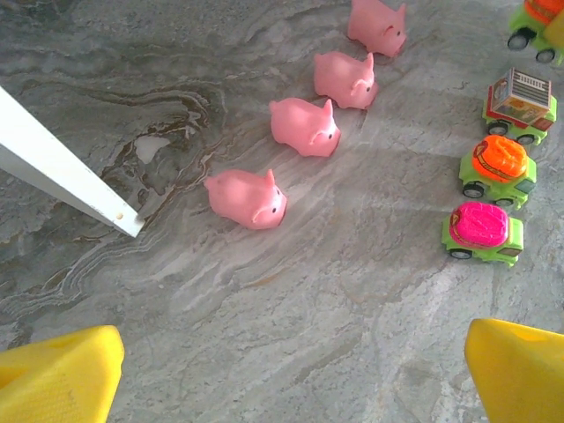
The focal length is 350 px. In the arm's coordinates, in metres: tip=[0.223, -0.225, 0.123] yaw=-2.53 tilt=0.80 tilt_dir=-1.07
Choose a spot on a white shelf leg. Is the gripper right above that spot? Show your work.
White shelf leg: pixel (33, 156)
Going straight down, the gripper lands at: (270, 339)
Gap right in the image: about -0.079 m
Gap up in the image: about 0.053 m
Image right, in the arm's axes = (cos(yaw), sin(yaw)) = (cos(-2.53), sin(-2.53)) = (-0.819, -0.574)
Image up, in the arm's axes = (-sin(yaw), cos(yaw)) = (0.574, -0.819)
Move = gap right * image right + gap up * image up = -0.079 * (-0.819, -0.574) + 0.053 * (0.574, -0.819) = (0.095, 0.002) m
Target = tip + move = (0.223, -0.225) + (0.095, 0.002) = (0.318, -0.223) m
Length of the move = sqrt(0.095^2 + 0.002^2) = 0.095 m
Lined up (within 0.02 m)? 0.095 >= 0.02, so no
